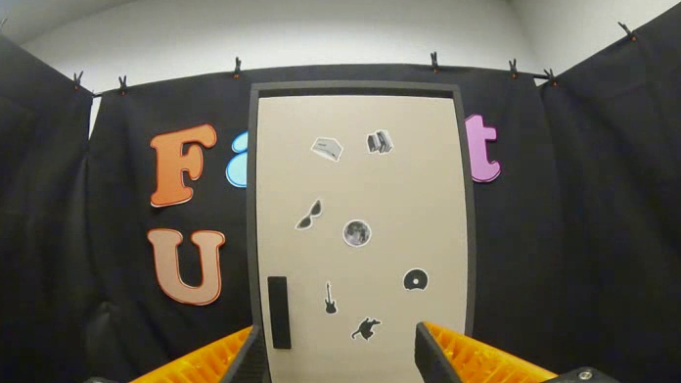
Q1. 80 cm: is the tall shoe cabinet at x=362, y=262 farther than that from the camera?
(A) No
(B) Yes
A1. A

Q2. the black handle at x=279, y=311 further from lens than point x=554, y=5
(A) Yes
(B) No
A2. B

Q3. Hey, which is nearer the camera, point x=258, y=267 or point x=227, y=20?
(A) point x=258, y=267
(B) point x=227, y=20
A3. A

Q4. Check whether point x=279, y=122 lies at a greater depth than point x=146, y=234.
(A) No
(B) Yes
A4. A

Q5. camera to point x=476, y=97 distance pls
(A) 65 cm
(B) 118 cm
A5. B

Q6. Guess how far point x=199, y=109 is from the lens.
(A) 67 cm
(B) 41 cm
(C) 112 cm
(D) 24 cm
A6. C

